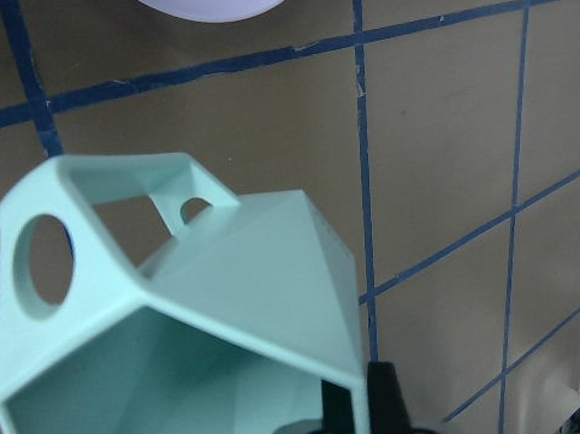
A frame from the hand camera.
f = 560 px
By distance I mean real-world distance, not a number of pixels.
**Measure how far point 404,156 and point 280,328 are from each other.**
~40.4 centimetres

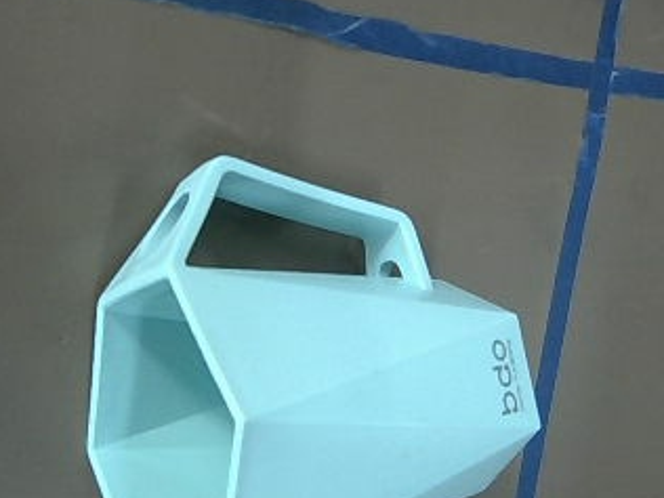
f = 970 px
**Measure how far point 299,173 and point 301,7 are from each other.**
~4.3 centimetres

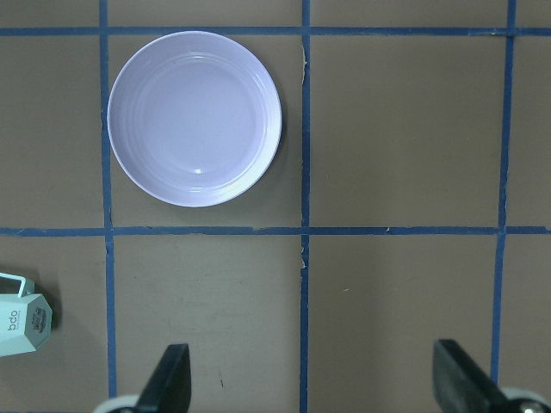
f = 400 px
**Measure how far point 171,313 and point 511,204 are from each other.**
~44.3 centimetres

